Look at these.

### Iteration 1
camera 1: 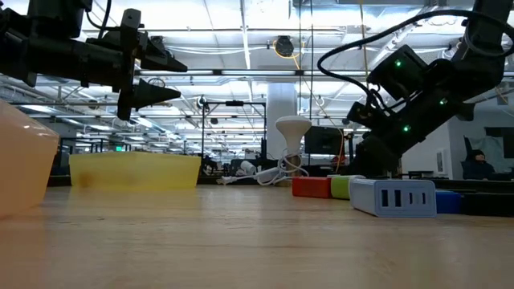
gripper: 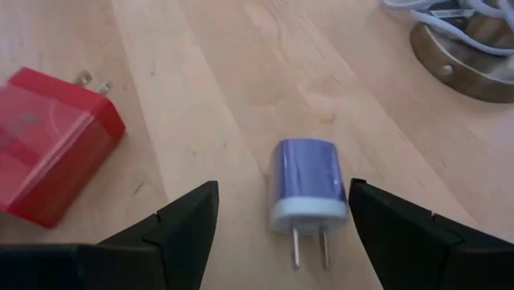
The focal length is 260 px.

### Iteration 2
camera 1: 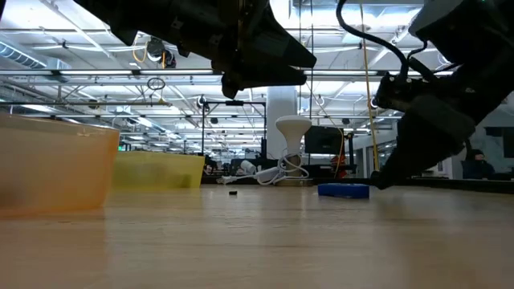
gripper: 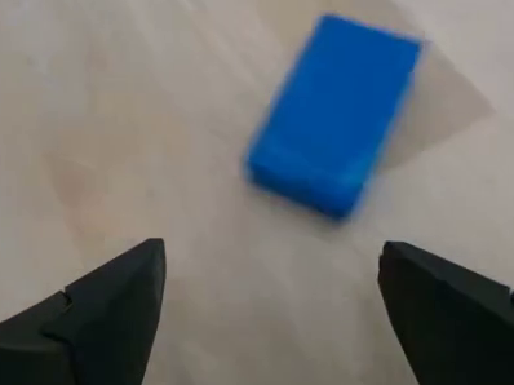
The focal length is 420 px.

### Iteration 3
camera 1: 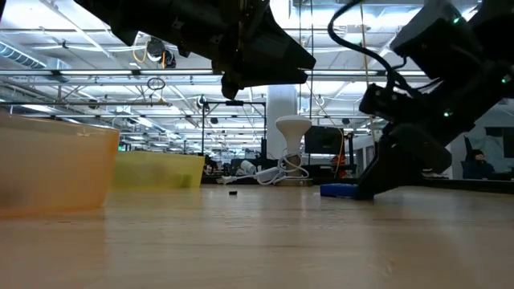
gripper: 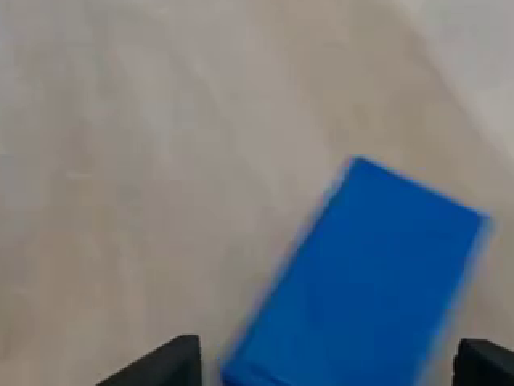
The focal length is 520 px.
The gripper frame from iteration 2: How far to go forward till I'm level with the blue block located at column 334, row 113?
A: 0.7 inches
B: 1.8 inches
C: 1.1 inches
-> C
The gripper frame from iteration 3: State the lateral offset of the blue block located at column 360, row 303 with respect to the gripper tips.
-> Right: 0.3 inches
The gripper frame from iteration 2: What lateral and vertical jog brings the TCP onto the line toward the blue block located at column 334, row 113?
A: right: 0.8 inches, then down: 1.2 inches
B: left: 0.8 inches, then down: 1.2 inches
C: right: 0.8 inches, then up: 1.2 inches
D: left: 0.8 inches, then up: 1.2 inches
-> C
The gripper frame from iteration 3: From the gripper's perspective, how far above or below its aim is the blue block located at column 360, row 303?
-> Up: 0.5 inches
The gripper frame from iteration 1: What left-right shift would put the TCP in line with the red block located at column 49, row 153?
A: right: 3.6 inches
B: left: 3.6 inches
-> B
